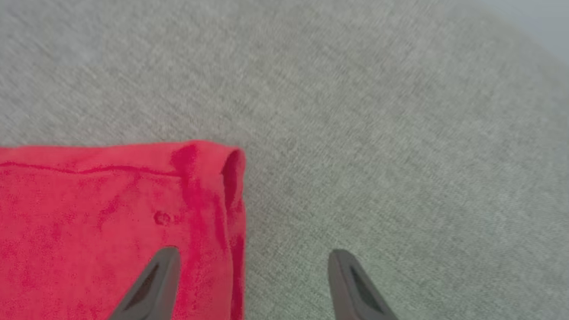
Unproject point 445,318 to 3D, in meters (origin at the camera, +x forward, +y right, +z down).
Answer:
(0.157, 0.066, 0.065)

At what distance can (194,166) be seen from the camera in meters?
0.14

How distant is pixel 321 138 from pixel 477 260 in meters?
0.09

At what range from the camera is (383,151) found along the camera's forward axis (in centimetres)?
17.3

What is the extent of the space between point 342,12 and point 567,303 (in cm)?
16.8

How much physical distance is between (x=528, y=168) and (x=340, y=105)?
0.10 m

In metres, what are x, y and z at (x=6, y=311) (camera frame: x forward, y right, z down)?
(0.120, -0.099, 0.054)

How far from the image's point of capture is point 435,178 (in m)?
0.17

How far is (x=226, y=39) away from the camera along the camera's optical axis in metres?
0.17

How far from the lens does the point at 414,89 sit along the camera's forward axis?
0.613ft

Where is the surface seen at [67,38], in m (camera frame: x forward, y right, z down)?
(0.155, -0.091, -0.051)

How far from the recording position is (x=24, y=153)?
137 millimetres

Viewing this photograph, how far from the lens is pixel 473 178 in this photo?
0.589ft

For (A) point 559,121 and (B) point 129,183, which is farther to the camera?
(A) point 559,121

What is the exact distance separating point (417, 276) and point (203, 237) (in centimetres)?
9.0

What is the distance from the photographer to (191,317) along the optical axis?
0.437 ft

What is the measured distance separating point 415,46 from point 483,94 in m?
0.04

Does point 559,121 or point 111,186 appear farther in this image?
point 559,121

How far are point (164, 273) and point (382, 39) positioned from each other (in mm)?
154

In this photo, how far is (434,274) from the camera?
0.529ft
